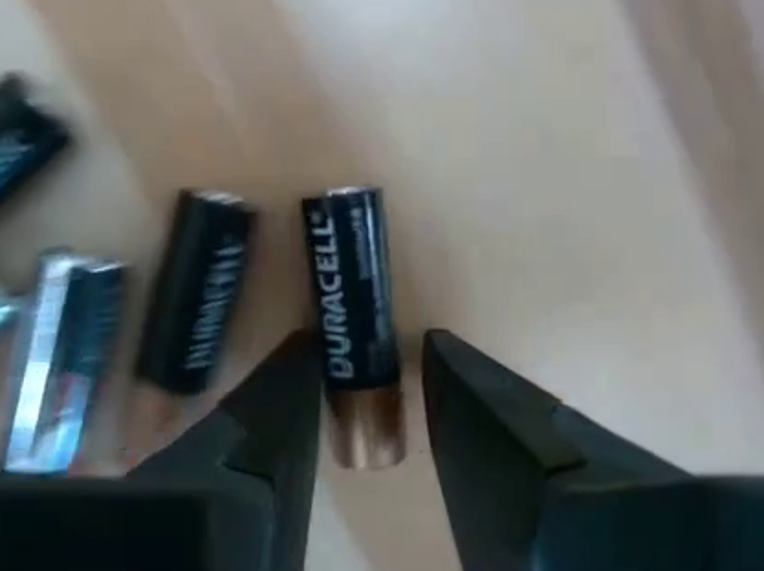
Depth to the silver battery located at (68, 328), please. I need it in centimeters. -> 9.6 cm
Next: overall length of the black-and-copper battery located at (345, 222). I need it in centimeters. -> 4.9 cm
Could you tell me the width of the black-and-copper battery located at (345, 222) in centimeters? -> 1.2 cm
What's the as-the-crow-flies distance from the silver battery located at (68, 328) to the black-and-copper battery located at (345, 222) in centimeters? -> 4.8 cm
